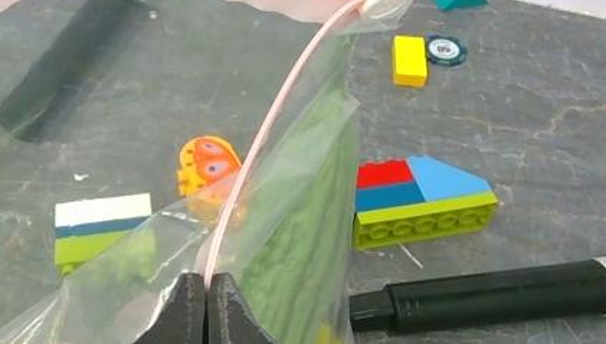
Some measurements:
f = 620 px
The point at column 464, row 248 is how far from the camera? -> 44.5 cm
Farther one, the point at column 514, row 182 or the point at column 539, row 77? -> The point at column 539, row 77
From where this photo was taken, how far away is the point at column 271, row 341? -> 9.9 cm
Please report the distance between the lens and the point at column 602, row 123. -> 54.1 cm
Find the distance between the point at column 573, row 13 and the camera. -> 63.6 cm
Measure how far the point at column 539, row 77 and the point at column 514, row 182 are from each other. -> 12.8 cm
What is the distance between the camera and the point at column 549, row 163? -> 50.5 cm
